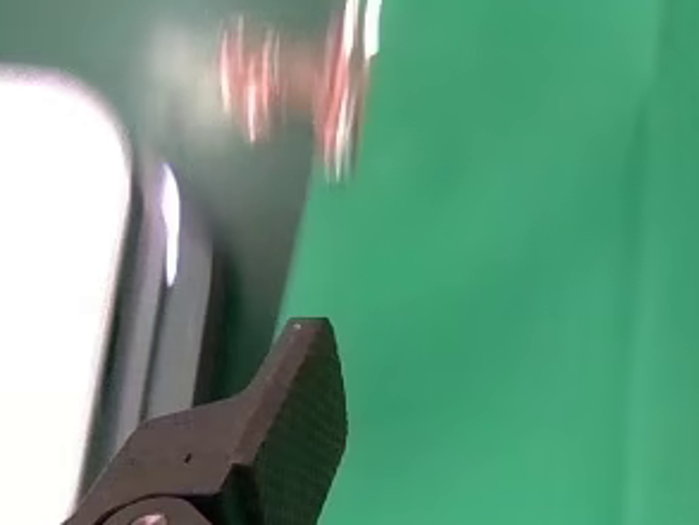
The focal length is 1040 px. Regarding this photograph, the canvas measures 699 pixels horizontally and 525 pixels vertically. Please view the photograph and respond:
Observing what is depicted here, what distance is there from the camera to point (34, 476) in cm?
47.4

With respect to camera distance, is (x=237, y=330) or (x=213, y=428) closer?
(x=213, y=428)

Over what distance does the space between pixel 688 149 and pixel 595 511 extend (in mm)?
176

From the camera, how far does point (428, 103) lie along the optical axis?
50.4 centimetres

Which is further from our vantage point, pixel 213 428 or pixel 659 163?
pixel 659 163

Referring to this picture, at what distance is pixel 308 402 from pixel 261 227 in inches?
14.85

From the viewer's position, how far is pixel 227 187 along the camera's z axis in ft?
1.709

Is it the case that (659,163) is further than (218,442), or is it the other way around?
(659,163)

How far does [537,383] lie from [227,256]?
15.6cm

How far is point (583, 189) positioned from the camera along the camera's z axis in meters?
0.483

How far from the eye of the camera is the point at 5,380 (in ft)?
1.609

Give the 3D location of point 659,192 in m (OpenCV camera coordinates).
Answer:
(0.145, -0.033, 0.473)

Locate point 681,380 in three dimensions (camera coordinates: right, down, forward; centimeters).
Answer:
(14.8, 5.3, 44.8)

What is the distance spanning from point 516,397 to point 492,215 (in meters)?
0.086

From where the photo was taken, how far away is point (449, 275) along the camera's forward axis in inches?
18.96

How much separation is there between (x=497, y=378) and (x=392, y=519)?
76 mm

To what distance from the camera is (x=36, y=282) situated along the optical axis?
504 mm

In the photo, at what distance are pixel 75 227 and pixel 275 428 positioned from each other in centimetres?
40.2

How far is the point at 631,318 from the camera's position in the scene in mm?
461

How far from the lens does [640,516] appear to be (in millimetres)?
434

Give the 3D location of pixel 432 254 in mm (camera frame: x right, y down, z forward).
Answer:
(40, -4, 486)
